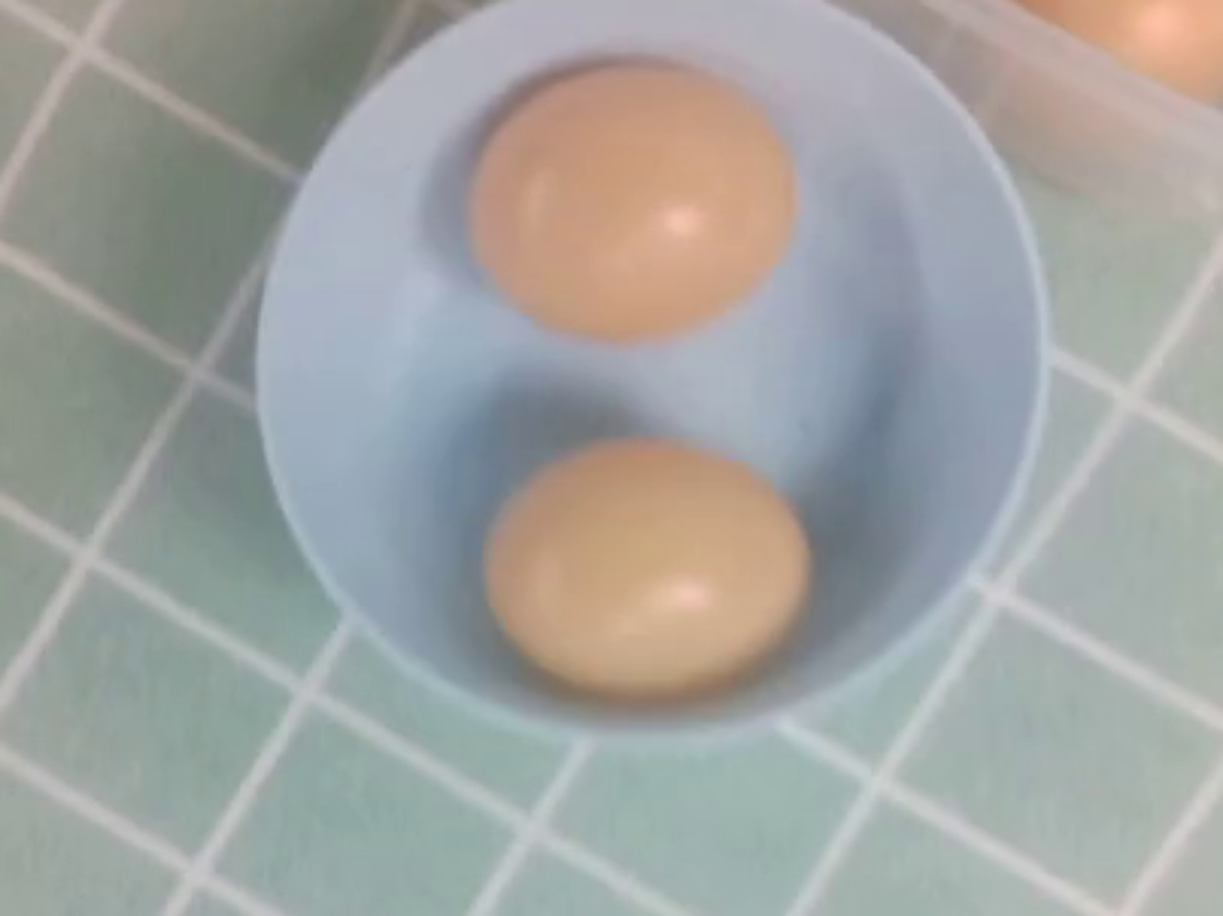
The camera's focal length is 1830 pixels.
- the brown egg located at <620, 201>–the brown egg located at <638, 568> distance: 2.3 inches.
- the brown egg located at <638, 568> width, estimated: 2.0 inches.
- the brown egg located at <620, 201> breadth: 2.1 inches.
